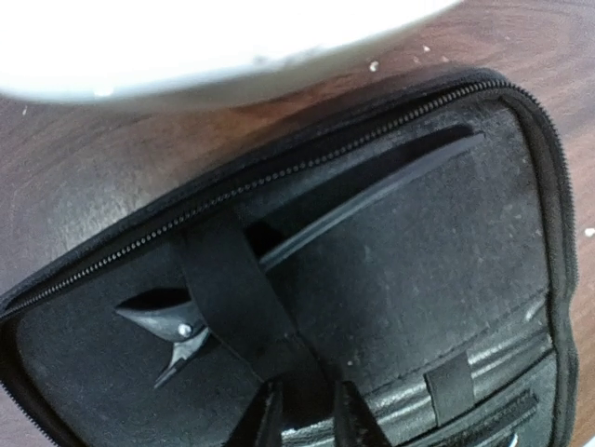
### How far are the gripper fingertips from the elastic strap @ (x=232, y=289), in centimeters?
4.4 centimeters

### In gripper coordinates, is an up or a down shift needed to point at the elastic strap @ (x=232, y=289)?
up

